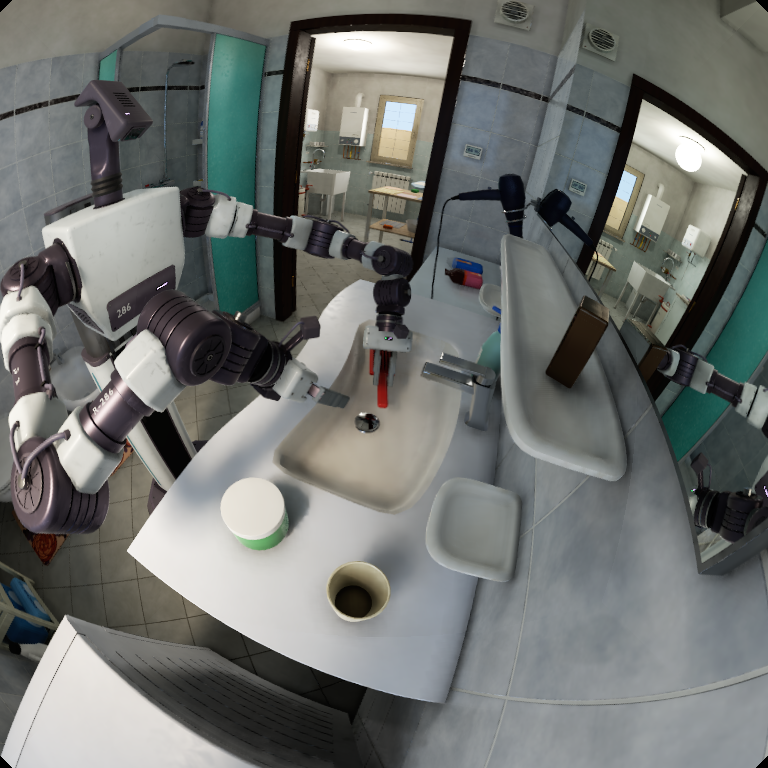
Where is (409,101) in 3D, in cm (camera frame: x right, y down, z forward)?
(41.0, -454.6, 377.0)

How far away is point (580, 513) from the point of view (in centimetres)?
24.8

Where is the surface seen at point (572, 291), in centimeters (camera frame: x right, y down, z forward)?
(30.8, -15.1, 45.0)

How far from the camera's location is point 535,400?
245 mm

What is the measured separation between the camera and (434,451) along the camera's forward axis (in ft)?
2.27

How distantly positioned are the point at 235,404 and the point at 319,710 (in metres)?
1.57

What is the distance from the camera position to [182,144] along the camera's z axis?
58.83 inches

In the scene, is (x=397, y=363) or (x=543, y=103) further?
(x=543, y=103)

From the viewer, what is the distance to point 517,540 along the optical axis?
356 millimetres

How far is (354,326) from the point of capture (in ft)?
2.94

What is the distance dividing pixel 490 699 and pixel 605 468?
0.27 metres

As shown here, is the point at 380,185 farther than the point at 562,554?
Yes

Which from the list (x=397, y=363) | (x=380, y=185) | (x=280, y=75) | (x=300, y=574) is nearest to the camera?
(x=300, y=574)

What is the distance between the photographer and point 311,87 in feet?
11.41

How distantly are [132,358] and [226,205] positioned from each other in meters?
0.55

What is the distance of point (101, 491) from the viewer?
0.23 metres

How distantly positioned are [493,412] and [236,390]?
1.58 meters

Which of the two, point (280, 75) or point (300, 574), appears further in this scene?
point (280, 75)

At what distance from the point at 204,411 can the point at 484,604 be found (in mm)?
1743

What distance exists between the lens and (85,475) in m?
0.20

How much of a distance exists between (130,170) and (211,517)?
7.074 ft

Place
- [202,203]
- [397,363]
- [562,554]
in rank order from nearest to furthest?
[562,554], [202,203], [397,363]

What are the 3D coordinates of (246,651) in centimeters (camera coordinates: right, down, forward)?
(-51.4, 100.1, 83.3)
